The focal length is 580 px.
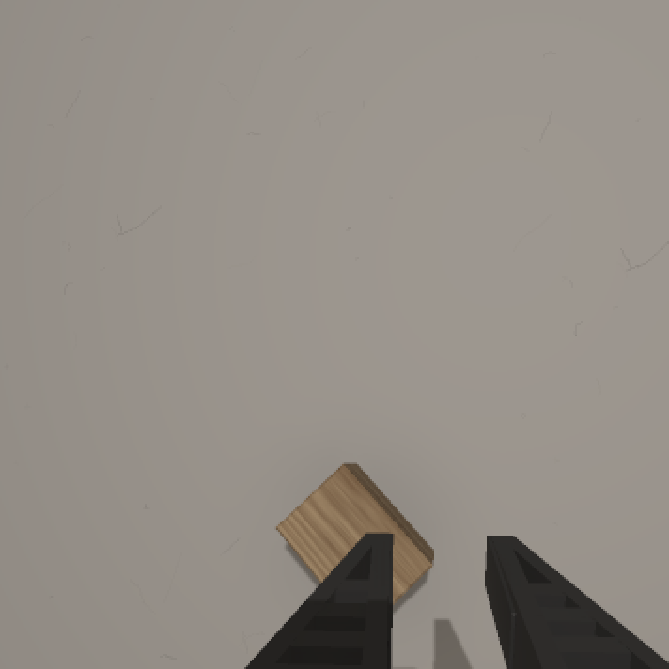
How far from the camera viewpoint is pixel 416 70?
0.953 ft

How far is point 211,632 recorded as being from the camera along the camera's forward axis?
25.1cm

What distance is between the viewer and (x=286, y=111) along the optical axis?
29.8cm

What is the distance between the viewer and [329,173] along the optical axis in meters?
0.29

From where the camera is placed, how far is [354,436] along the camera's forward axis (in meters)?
0.26

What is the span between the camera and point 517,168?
270 mm

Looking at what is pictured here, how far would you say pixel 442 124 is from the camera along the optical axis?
281 mm

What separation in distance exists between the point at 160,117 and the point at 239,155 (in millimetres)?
49

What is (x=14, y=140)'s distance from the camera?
12.72 inches

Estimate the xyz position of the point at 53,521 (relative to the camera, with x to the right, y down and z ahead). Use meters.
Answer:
(-0.125, 0.084, 0.274)

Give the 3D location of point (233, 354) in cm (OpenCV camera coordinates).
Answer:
(-4.5, 0.9, 27.6)

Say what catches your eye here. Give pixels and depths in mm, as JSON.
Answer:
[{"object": "block", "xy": [346, 521], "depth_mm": 214}]
